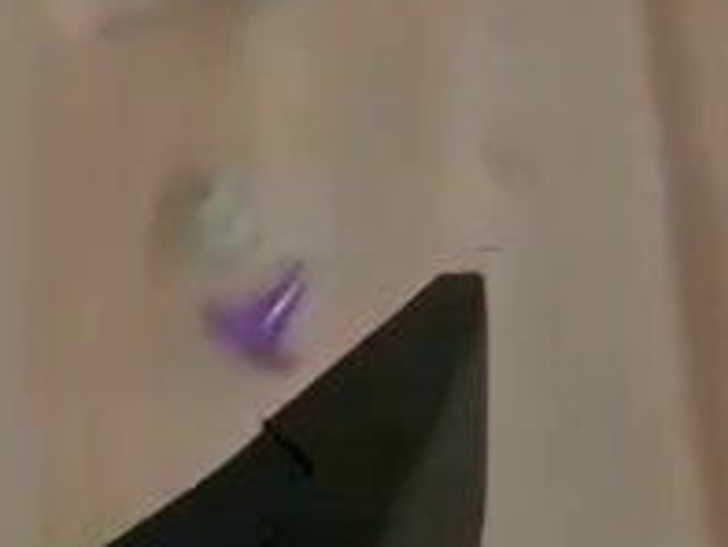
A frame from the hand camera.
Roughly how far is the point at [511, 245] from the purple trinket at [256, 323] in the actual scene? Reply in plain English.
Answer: The vector from the point at [511, 245] to the purple trinket at [256, 323] has a length of 0.055 m.
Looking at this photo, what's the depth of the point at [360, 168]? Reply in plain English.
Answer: The point at [360, 168] has a depth from the camera of 0.261 m.
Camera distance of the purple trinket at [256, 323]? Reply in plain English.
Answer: The scene depth at the purple trinket at [256, 323] is 0.257 m.
